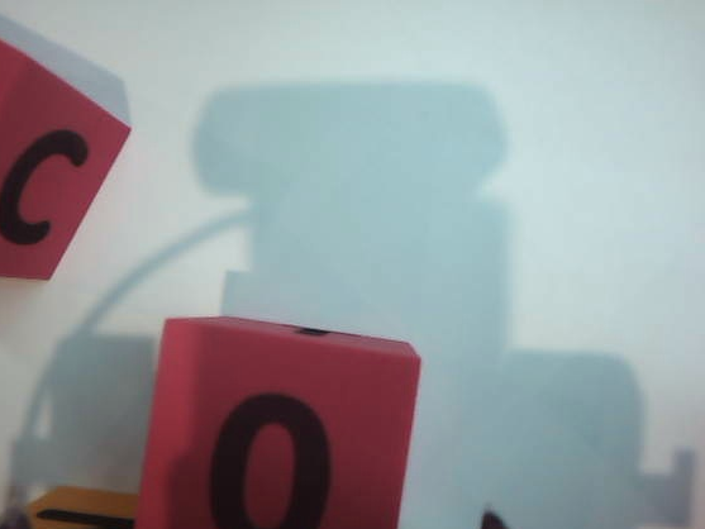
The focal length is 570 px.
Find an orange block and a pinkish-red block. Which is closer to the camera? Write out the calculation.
Orange block: pixel (81, 525), depth ≈ 13.8 cm
Pinkish-red block: pixel (281, 423), depth ≈ 10.9 cm
Compare the depths: 10.9 < 13.8
Closer: pinkish-red block
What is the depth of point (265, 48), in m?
0.162
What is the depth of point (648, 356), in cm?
14.8
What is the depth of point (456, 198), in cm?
15.5
